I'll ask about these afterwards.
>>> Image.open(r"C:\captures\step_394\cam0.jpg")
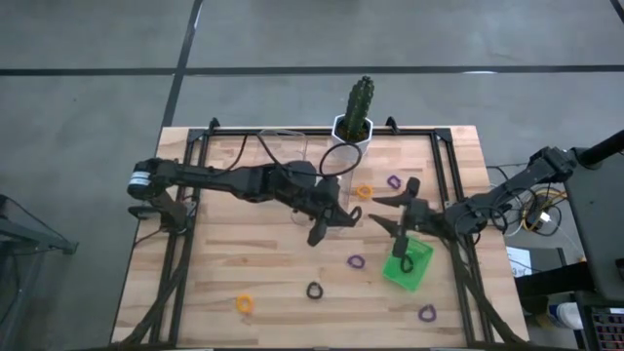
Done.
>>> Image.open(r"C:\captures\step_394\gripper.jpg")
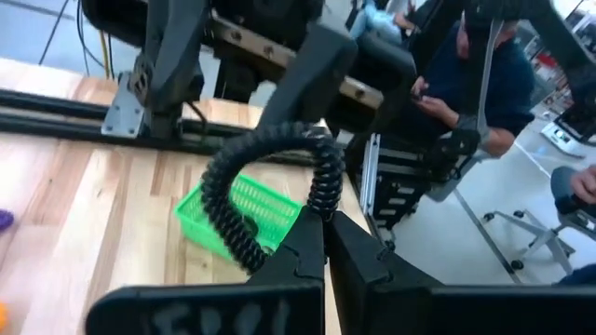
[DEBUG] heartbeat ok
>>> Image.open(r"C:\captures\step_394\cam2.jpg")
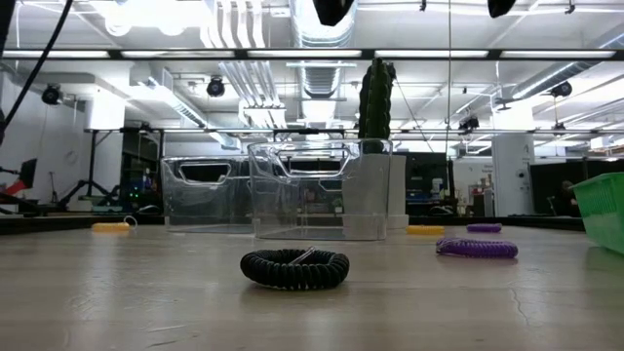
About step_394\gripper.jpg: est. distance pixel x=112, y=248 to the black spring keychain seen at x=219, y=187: 35 centimeters
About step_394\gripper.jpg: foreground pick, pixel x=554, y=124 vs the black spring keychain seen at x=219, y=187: The black spring keychain seen at x=219, y=187
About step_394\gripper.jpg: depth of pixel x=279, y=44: 18 centimeters
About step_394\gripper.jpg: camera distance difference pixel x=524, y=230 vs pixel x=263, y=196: 180 centimeters
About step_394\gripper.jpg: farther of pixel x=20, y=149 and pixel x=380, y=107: Pixel x=20, y=149
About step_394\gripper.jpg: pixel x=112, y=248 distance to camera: 36 centimeters
